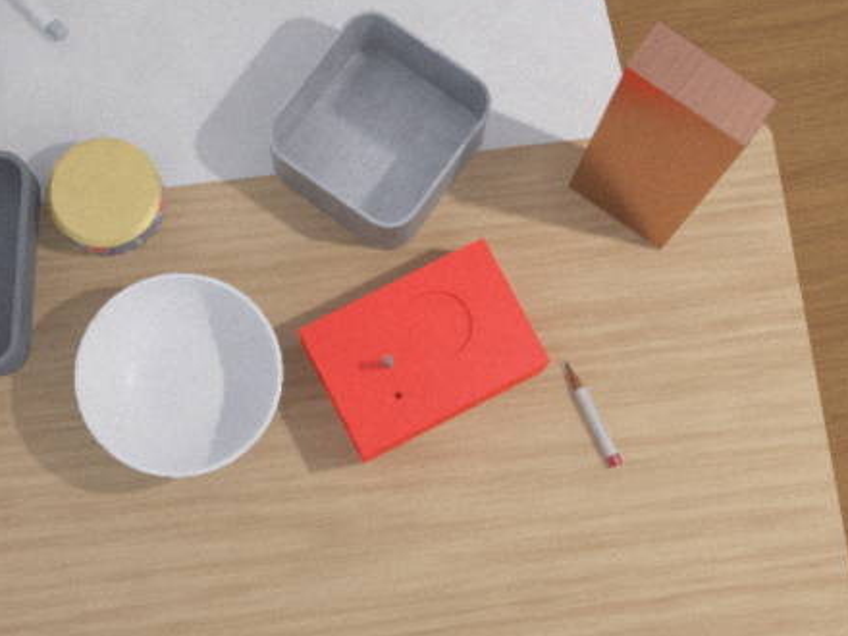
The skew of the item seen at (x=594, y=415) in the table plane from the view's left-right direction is 65 deg.
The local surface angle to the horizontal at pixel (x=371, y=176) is 0 deg.
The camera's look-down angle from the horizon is 78 deg.
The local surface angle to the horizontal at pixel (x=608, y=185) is 90 deg.
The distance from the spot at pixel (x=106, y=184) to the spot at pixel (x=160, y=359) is 13.6 centimeters.
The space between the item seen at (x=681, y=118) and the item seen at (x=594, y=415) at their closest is 11.6 centimeters.
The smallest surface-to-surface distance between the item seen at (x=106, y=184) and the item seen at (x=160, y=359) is 4.2 centimeters.
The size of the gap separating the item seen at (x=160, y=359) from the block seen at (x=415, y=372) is 1.7 centimeters.
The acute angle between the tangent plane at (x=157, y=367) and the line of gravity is 87 deg.
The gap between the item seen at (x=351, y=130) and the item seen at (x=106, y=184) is 8.5 centimeters.
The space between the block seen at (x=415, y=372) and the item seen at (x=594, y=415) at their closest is 1.9 centimeters.
